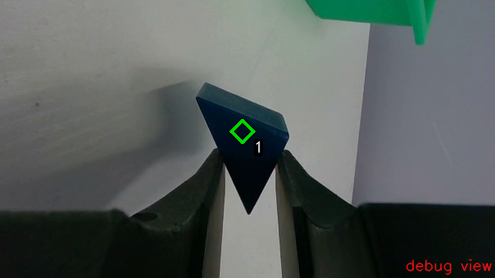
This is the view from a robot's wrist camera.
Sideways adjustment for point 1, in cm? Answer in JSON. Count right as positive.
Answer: {"right_cm": -0.4}
